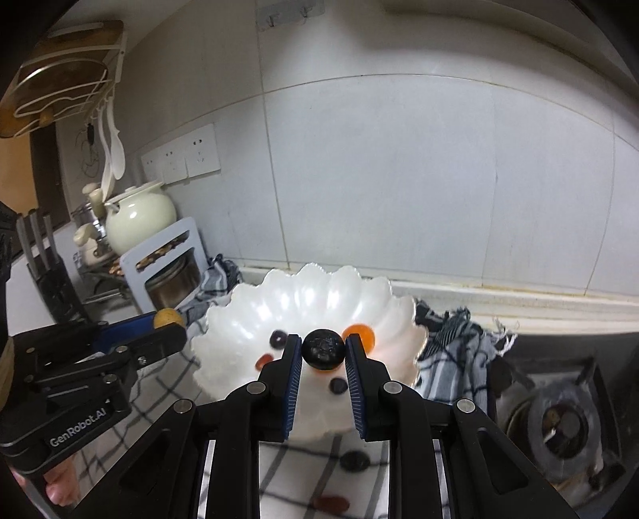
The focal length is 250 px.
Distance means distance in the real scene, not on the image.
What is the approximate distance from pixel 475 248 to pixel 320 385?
0.968 feet

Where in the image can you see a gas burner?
(559, 431)

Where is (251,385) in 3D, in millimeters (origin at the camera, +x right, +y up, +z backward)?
(-26, -40, -80)

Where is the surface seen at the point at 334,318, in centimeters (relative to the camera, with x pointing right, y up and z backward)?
(1.7, -6.8, -37.6)

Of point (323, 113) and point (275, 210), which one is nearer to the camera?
point (323, 113)

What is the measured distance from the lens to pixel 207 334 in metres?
0.296

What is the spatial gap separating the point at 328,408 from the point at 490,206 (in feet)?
1.116

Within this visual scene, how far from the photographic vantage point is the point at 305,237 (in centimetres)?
41.1

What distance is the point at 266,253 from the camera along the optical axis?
45.7 cm

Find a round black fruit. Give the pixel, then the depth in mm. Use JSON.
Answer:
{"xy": [322, 348], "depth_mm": 112}

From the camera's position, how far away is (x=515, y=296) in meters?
0.317

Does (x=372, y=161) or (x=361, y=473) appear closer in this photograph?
(x=361, y=473)

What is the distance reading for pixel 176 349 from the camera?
0.127 m

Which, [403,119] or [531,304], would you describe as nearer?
[403,119]

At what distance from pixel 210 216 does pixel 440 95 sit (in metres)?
0.455

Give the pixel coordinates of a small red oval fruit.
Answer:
(264, 361)

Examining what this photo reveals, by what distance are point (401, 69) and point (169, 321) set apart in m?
0.371

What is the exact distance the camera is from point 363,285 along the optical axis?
1.237 feet

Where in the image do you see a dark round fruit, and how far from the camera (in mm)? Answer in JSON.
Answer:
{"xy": [354, 460], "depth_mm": 183}

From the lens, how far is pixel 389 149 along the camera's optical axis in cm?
29.4

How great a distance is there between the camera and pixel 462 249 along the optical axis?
0.331 meters
